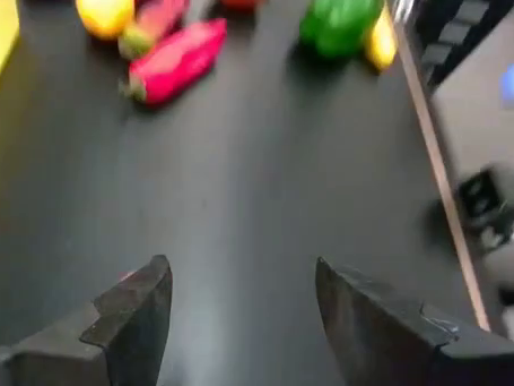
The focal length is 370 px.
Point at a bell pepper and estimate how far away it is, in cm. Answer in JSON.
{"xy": [338, 23], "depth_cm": 39.1}
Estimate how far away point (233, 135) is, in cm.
35.7
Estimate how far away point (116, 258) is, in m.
0.28
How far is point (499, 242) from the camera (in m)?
0.33
